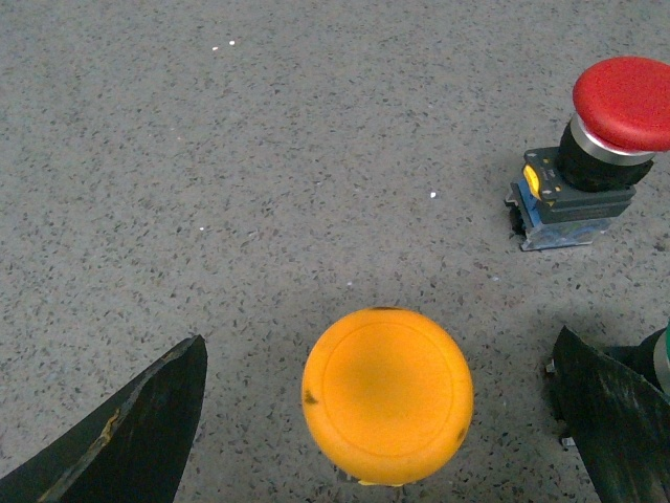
Operator: Hand placement for shoving the red button located at (626, 103) away from the gripper: right or left side of it, from the camera's view? Return JSON.
Robot: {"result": "left"}
Operator: Which way would a fan aimed from the red button located at (626, 103) at the yellow button located at (386, 395) push the air, left or right as seen by the camera? Return JSON.
Robot: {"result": "left"}
Operator: Trimming the picture strip by strip from its bottom, does the red button located at (626, 103) survive longer than the yellow button located at (386, 395)? Return JSON.
Robot: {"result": "yes"}
